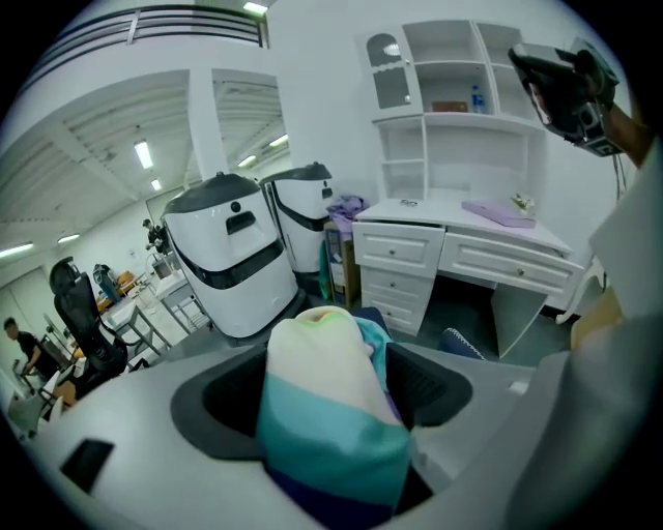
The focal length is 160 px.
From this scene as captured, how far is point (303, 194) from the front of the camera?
1094 millimetres

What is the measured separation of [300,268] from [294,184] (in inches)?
27.86

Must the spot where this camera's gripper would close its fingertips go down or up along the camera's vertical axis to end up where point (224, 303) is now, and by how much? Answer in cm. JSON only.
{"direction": "down", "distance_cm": 14.0}

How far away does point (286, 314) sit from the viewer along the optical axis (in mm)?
1061

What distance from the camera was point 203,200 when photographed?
0.533 metres

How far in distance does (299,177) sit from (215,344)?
143.8cm

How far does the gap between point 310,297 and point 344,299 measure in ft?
1.049

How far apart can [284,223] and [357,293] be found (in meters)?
0.846

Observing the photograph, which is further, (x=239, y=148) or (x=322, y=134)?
(x=239, y=148)

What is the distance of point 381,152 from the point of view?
2.811 feet

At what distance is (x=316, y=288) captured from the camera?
135.4 cm

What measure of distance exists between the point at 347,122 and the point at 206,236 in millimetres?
1407

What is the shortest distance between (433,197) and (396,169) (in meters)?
0.351

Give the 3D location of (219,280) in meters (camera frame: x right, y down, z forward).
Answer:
(-0.554, 0.062, 0.673)

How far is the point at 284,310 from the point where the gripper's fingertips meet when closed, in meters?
1.052

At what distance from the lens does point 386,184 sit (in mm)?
1002

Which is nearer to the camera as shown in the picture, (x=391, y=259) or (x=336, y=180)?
(x=391, y=259)

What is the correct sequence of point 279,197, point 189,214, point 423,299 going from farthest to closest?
point 279,197
point 423,299
point 189,214

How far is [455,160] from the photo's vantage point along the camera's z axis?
30.73 inches

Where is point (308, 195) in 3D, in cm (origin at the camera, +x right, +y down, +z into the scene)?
(-17.8, -54.4, 110.8)

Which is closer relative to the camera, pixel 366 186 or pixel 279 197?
pixel 279 197

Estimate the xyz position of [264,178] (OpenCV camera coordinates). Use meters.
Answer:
(-0.572, -0.758, 1.170)

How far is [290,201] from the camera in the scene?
1127 mm

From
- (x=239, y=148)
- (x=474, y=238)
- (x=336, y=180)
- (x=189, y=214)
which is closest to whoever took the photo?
(x=474, y=238)

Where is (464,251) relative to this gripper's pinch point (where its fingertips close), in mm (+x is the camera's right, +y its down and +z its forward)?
(469, -113, 355)

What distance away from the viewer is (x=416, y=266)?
63.9 cm

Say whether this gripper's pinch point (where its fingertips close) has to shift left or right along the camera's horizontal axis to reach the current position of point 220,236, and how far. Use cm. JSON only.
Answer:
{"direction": "left", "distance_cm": 52.5}
